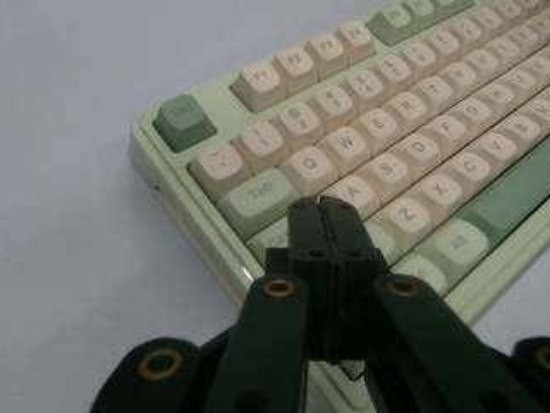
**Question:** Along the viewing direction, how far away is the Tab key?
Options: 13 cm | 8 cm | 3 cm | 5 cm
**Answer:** 13 cm

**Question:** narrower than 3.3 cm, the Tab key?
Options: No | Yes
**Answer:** Yes

